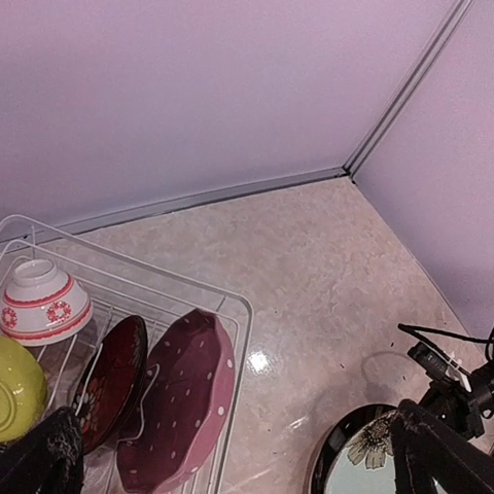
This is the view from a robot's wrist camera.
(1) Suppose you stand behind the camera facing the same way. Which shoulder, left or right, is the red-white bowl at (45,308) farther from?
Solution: Right
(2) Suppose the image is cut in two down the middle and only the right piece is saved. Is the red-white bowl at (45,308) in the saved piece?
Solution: No
